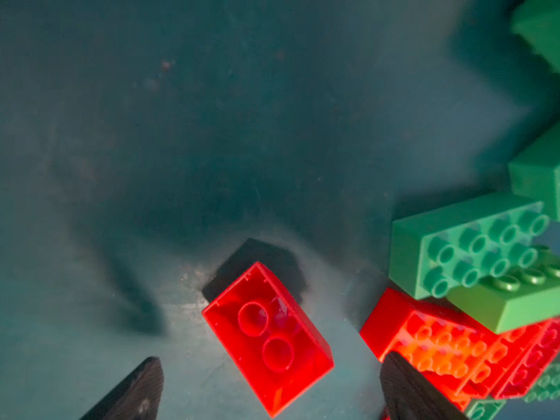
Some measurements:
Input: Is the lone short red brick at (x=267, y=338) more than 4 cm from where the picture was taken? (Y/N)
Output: Y
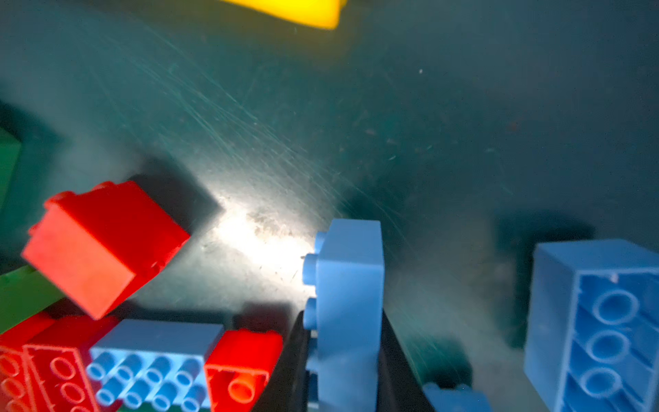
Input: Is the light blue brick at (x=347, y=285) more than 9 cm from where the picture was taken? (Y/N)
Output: N
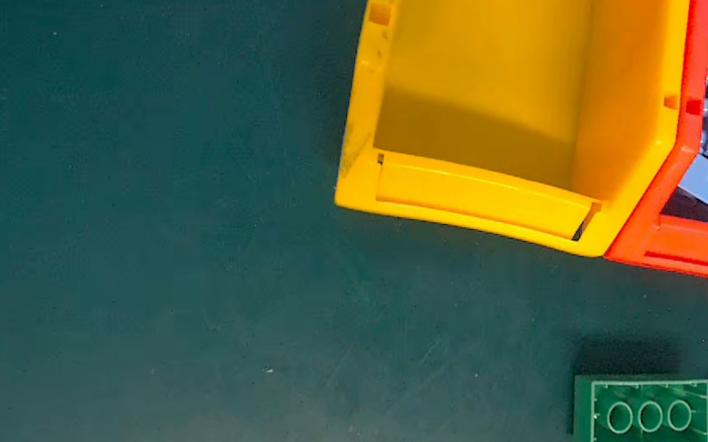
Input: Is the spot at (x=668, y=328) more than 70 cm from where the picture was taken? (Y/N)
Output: N
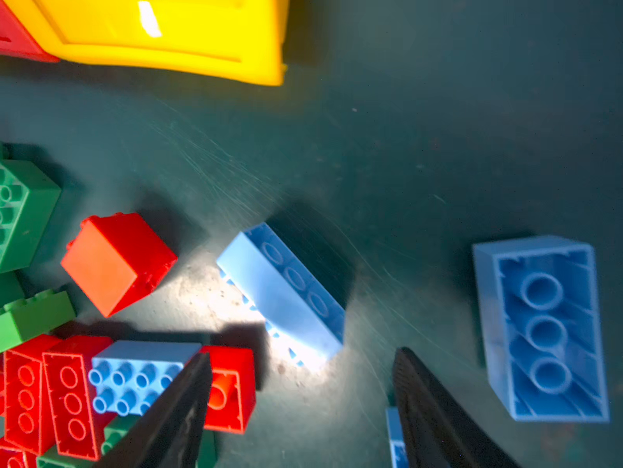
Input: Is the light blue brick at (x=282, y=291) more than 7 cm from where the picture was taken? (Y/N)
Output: Y
